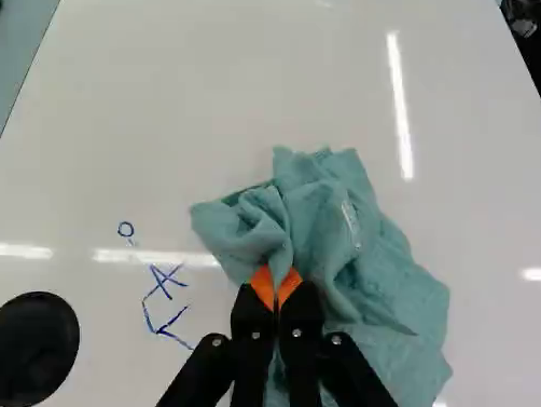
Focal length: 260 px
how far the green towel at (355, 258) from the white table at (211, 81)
25.4 cm
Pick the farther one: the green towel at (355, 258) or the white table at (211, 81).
the white table
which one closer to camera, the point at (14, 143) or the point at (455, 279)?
the point at (455, 279)
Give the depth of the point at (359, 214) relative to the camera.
18.9 cm
